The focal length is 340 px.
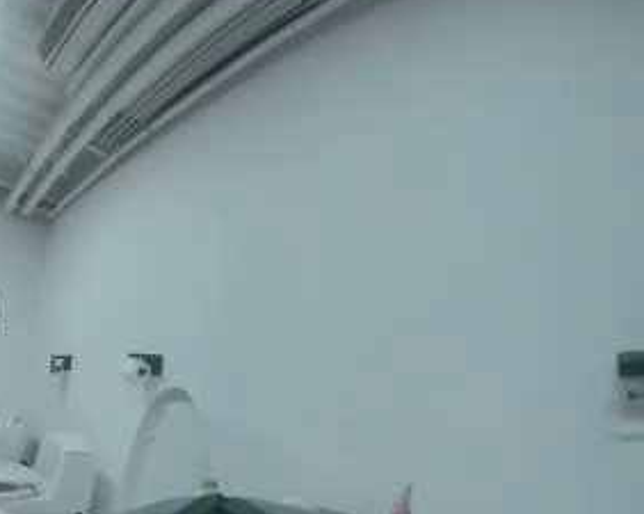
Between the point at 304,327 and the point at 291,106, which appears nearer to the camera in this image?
the point at 304,327

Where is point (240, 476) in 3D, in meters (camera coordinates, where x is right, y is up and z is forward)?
(-0.243, -0.708, 0.949)

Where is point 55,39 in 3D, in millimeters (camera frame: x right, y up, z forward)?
(-1238, 1175, 1333)

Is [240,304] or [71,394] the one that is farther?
[71,394]

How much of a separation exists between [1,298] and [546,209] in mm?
3520

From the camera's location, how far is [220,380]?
1.12m

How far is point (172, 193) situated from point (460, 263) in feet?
4.48

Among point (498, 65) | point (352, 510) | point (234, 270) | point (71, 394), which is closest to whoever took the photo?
point (352, 510)

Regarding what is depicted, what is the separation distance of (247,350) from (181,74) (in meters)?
1.50

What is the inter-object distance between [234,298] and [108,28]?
1.48 m

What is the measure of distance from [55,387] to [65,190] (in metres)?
1.74

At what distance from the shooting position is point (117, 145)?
6.854 feet

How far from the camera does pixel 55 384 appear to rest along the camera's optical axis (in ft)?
6.00

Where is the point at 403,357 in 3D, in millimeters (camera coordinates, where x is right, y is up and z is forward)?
(211, -247, 858)

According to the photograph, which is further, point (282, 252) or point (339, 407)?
point (282, 252)

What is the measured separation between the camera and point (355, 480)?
79.4 centimetres

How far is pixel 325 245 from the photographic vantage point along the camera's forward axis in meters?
1.08

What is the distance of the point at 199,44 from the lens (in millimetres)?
1525

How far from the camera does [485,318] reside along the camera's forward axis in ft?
2.58

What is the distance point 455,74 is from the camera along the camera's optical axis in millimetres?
1030

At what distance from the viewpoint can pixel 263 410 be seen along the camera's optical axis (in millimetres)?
999

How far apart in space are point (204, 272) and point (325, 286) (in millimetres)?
563

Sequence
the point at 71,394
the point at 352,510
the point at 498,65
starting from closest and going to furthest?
the point at 352,510 → the point at 498,65 → the point at 71,394
